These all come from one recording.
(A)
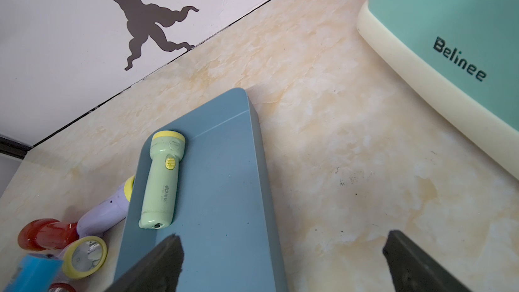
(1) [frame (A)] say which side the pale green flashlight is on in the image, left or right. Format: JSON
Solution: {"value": "left"}
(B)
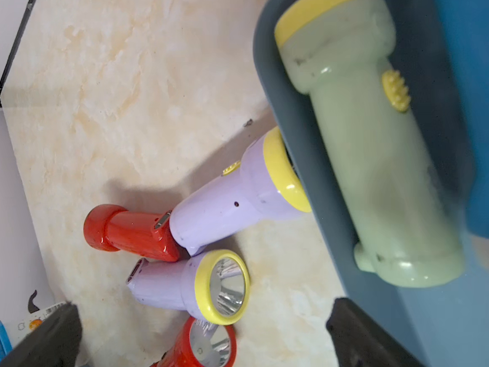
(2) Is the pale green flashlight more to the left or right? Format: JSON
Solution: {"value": "right"}
